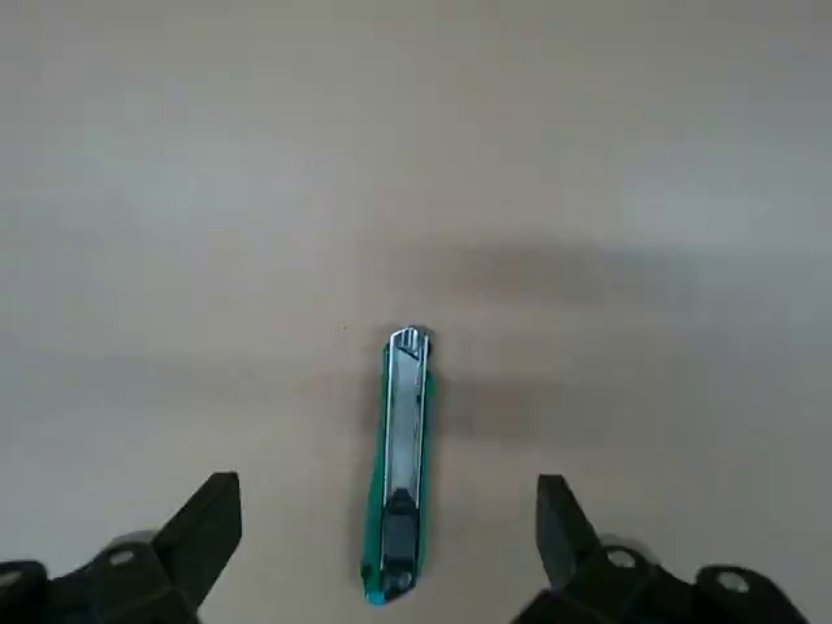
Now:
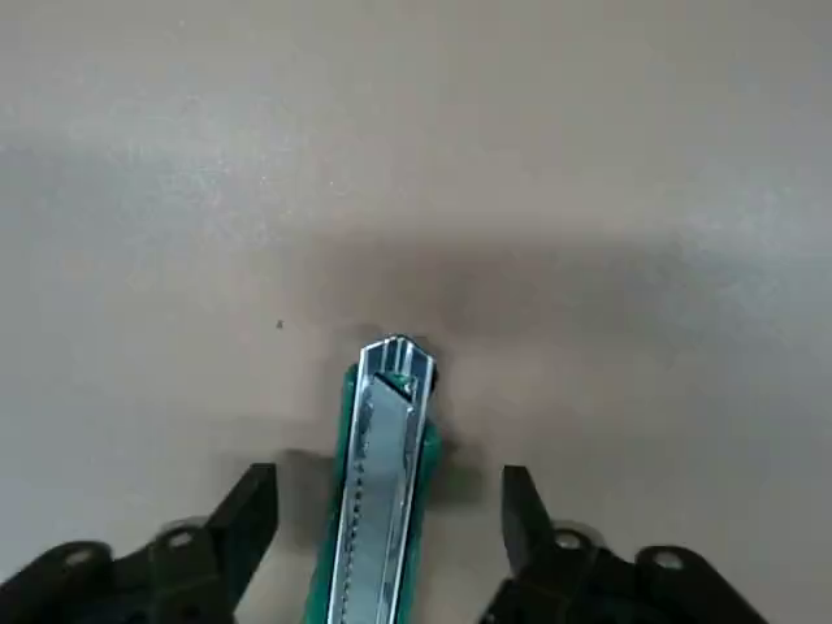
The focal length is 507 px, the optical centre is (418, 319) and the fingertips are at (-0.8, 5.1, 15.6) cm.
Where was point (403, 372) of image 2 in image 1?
[413, 345]
